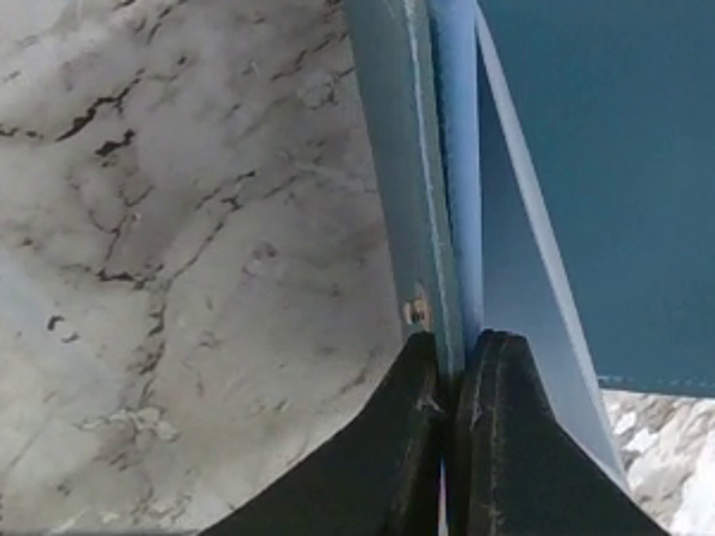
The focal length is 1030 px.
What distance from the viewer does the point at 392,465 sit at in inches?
3.75

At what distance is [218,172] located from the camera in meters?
0.188

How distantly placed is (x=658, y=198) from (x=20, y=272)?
0.107 meters

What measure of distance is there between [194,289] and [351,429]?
0.091 m

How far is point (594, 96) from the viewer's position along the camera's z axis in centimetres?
17.3

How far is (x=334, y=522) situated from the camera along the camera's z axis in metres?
0.082

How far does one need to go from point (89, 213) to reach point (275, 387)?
52 millimetres

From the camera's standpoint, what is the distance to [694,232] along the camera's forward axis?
17.6cm

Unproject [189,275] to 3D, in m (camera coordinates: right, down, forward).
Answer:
(-0.029, 0.001, 0.191)

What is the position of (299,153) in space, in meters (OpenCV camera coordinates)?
(-0.010, -0.021, 0.195)

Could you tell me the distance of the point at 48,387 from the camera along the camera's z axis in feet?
0.600

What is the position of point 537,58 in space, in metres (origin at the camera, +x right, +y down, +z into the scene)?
(0.031, -0.036, 0.174)

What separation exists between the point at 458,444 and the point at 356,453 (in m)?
0.012

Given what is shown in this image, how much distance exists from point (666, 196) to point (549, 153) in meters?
0.022

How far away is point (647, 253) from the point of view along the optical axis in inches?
7.09

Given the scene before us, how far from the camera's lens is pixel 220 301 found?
196 millimetres

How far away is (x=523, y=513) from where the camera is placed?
8.2 cm

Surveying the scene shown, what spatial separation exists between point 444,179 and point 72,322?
0.083 meters
